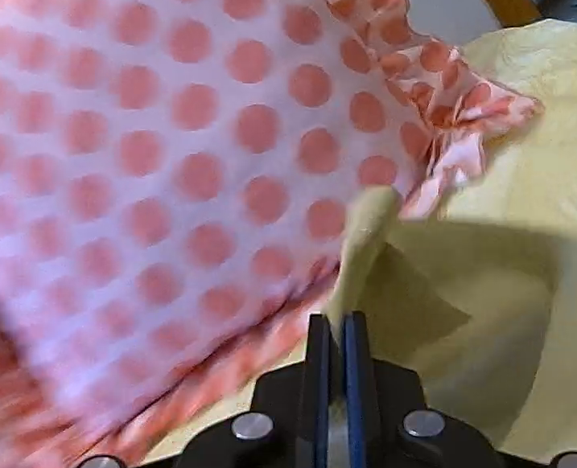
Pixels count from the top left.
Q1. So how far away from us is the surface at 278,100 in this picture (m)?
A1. 0.294 m

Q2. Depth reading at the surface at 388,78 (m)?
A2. 0.338 m

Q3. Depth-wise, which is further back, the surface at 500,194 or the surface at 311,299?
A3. the surface at 311,299

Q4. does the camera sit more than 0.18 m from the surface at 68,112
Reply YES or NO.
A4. YES

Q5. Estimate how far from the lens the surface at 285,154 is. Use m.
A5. 0.298 m

